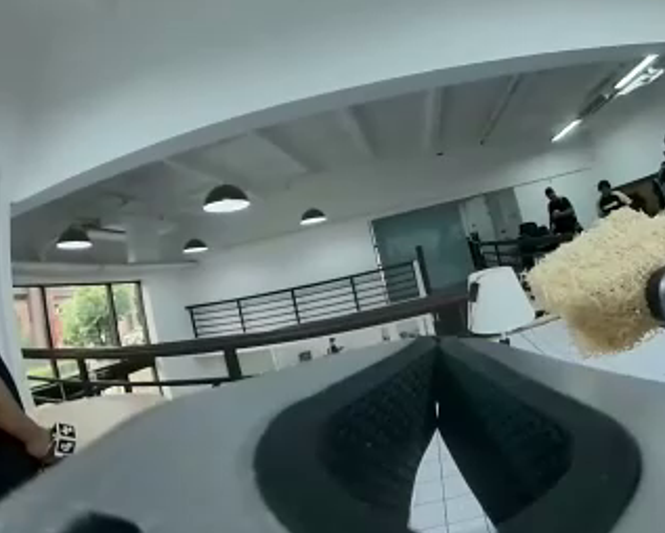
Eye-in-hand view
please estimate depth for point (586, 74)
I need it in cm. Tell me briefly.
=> Maybe 334 centimetres.
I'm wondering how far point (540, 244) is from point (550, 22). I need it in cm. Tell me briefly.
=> Close to 319 centimetres.
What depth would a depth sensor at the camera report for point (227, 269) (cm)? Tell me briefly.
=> Its depth is about 846 centimetres.
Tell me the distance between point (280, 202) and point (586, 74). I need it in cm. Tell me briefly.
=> Approximately 692 centimetres.
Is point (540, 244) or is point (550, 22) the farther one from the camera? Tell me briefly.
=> The farther one is point (540, 244).
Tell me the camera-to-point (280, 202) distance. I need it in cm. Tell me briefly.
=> Point (280, 202) sits about 759 centimetres away.
